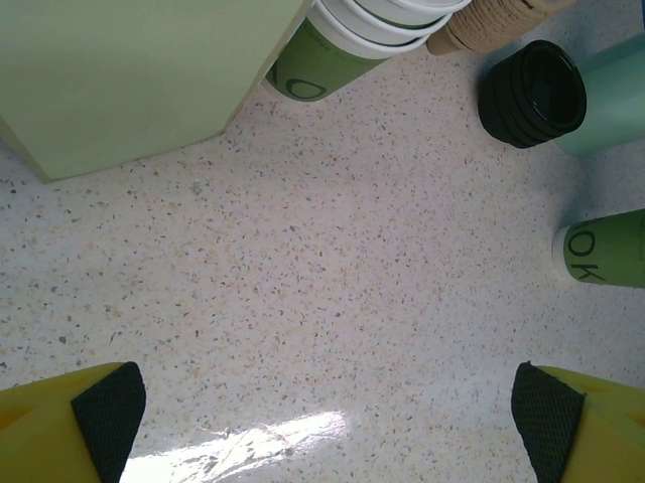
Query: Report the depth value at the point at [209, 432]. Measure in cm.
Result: It's 24.9 cm away.
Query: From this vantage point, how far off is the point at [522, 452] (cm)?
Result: Roughly 38.0 cm from the viewpoint.
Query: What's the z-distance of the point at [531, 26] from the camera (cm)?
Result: Roughly 29.9 cm from the viewpoint.
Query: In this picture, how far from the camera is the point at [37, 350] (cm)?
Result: Around 21.2 cm.
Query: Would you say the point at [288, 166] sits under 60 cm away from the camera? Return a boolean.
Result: True
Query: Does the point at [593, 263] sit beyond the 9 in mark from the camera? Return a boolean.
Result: True
